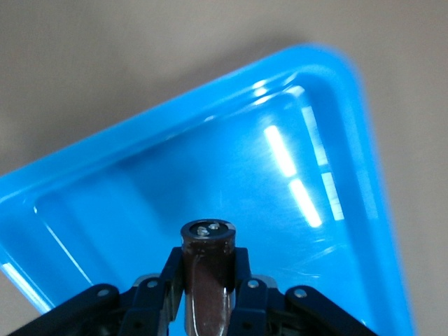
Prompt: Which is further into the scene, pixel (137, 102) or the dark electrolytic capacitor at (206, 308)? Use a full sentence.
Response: In this photo, of pixel (137, 102) and the dark electrolytic capacitor at (206, 308), the more distant one is pixel (137, 102).

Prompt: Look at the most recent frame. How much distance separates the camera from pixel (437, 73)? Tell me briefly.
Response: The depth of pixel (437, 73) is 7.5 in.

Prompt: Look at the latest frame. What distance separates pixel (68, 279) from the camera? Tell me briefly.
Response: The depth of pixel (68, 279) is 8.4 in.

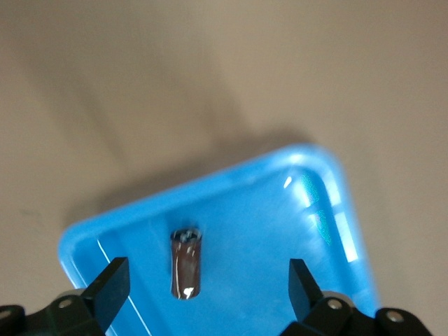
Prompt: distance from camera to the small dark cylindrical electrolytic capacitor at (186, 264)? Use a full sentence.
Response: The range from the camera to the small dark cylindrical electrolytic capacitor at (186, 264) is 9.3 in.

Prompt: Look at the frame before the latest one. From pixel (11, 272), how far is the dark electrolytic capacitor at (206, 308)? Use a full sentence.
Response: Pixel (11, 272) and the dark electrolytic capacitor at (206, 308) sit about 5.6 in from each other.

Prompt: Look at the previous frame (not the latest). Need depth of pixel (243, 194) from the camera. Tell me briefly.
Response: The depth of pixel (243, 194) is 8.0 in.

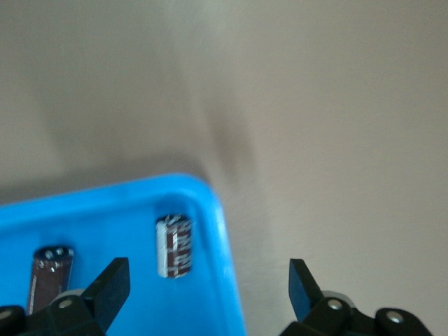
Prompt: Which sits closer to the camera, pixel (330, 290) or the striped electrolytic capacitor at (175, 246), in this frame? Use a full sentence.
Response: When pixel (330, 290) and the striped electrolytic capacitor at (175, 246) are compared by distance to the camera, the closer is the striped electrolytic capacitor at (175, 246).

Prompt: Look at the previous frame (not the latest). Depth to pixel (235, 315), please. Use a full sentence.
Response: The estimated depth of pixel (235, 315) from the camera is 11.2 in.

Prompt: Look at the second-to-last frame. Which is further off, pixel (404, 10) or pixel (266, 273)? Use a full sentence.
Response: Between pixel (404, 10) and pixel (266, 273), the more distant from the lens is pixel (266, 273).

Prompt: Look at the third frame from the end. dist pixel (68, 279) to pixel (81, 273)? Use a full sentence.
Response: A string stretched from pixel (68, 279) to pixel (81, 273) would measure 0.4 in.

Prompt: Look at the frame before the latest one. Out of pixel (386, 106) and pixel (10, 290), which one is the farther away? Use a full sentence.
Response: Depth comparison of pixel (386, 106) and pixel (10, 290): the farther is pixel (10, 290).

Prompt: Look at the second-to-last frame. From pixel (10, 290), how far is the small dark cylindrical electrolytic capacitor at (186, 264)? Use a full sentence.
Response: Going straight from pixel (10, 290) to the small dark cylindrical electrolytic capacitor at (186, 264) covers 8.3 in.

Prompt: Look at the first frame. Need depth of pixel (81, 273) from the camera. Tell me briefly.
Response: The distance from the camera to pixel (81, 273) is 8.6 in.

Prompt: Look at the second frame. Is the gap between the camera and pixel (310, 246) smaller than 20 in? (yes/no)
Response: yes

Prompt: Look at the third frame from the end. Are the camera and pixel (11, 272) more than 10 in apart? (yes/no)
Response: no

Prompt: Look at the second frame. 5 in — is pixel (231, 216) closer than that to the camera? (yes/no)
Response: no

